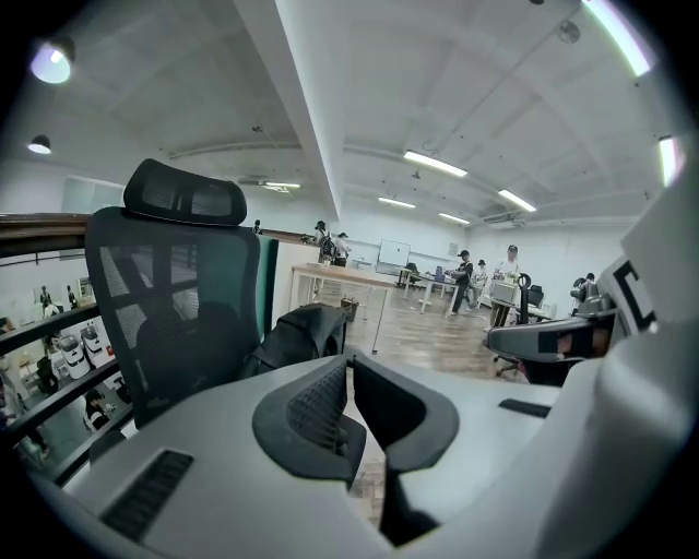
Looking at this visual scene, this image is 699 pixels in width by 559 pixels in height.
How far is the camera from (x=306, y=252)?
1849 millimetres

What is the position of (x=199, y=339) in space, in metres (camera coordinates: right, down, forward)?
(-0.390, 0.166, 0.336)

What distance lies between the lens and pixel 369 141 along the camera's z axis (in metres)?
2.902

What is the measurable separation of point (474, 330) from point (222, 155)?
289.92 inches

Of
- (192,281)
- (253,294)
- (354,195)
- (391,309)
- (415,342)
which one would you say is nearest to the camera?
(192,281)

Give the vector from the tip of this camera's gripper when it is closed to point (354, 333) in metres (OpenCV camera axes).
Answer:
(0.091, 0.659, 1.880)

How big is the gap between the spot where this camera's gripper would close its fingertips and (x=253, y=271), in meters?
0.532

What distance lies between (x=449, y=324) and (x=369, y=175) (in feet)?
14.052

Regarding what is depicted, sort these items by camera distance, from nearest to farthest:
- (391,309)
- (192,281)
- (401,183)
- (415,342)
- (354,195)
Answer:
(192,281) < (415,342) < (391,309) < (401,183) < (354,195)

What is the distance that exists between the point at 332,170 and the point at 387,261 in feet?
10.656

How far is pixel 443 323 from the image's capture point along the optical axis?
9.180 ft

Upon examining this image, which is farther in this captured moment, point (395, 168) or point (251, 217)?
point (251, 217)

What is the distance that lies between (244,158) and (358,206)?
12.161ft

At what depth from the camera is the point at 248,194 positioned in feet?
16.306

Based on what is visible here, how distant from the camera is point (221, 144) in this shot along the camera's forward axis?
2833 mm

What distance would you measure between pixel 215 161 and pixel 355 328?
5.928 m

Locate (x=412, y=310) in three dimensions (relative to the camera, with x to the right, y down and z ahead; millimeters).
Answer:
(1409, 732, 3356)

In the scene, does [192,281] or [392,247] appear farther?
[392,247]

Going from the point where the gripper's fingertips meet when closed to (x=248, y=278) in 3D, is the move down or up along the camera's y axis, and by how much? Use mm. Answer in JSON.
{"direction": "up", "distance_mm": 45}

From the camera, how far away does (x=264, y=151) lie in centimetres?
330.4

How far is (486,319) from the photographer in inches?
131.27

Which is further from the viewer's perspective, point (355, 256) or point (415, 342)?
point (355, 256)

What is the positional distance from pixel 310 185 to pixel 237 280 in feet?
17.254

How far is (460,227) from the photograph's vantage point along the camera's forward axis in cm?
499.4

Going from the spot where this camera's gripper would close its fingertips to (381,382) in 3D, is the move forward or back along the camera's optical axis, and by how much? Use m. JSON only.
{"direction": "back", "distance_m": 0.035}

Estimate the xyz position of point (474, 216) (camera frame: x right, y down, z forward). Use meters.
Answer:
(4.460, -2.088, 4.722)

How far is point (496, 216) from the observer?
12.884 ft
